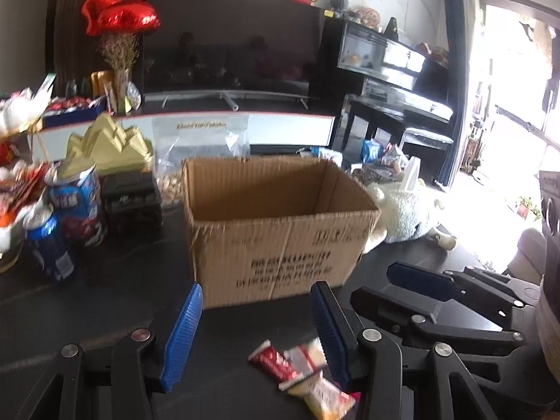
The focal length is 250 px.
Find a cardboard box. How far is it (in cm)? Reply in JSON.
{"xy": [274, 227], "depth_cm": 25.7}
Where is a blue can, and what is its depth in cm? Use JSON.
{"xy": [46, 240], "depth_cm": 26.8}
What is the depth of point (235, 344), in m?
0.292
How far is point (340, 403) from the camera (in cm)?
21.9
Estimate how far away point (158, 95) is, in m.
1.402
